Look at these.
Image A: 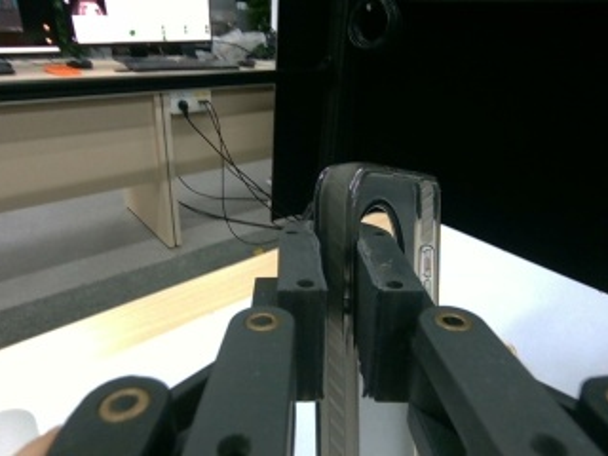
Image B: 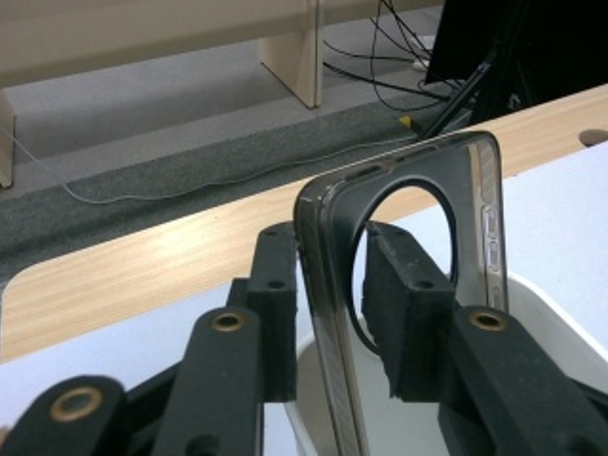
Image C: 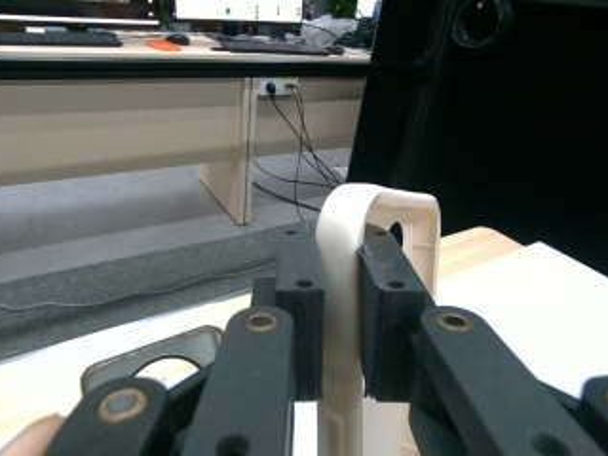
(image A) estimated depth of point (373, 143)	1.42 m.
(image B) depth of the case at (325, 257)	0.09 m.
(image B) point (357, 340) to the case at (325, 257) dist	0.02 m.
